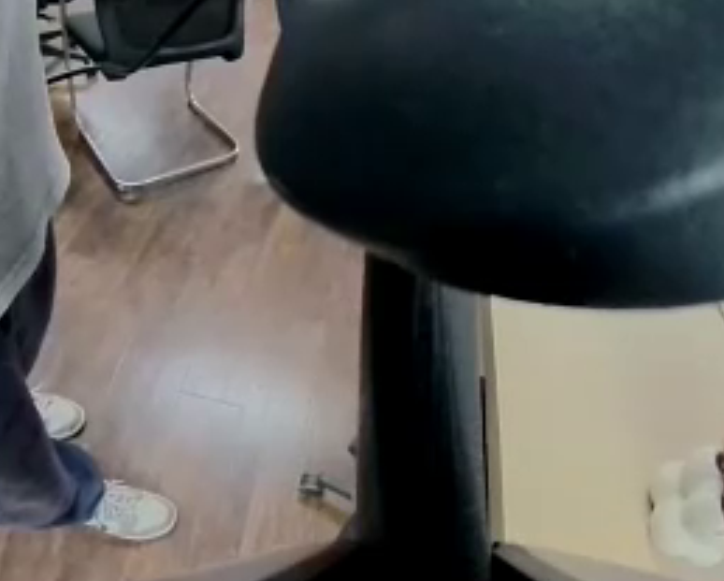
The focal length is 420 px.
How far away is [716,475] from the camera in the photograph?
0.249 m

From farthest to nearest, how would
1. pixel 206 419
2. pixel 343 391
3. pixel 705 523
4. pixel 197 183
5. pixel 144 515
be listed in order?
pixel 197 183, pixel 343 391, pixel 206 419, pixel 144 515, pixel 705 523

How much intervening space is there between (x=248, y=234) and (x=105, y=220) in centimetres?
45.2

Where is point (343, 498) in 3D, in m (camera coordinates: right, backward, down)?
(-0.054, -0.945, 0.495)

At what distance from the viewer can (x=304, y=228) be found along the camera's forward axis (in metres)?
1.478

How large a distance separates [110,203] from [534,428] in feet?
4.686

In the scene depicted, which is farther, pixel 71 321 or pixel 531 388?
pixel 71 321

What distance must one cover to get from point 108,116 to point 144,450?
1344mm

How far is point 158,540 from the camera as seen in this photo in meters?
0.783

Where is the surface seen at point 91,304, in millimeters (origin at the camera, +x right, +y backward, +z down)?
(-734, -1078, 25)

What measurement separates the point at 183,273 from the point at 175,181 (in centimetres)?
41.3

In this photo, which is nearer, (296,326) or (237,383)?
(237,383)

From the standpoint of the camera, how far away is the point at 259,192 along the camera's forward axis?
152.5cm

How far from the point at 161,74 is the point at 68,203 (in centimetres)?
91.9

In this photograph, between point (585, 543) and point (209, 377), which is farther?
point (209, 377)

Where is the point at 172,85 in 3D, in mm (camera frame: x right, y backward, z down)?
(-862, -1804, -922)

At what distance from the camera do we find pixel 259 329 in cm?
117.8

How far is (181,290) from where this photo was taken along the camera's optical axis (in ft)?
3.883

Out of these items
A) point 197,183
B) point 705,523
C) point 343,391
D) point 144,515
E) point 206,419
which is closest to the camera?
point 705,523

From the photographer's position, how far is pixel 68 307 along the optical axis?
105.0cm

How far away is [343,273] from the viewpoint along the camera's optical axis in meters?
1.400

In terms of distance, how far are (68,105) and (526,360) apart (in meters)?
1.981

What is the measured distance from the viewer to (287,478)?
0.944 metres
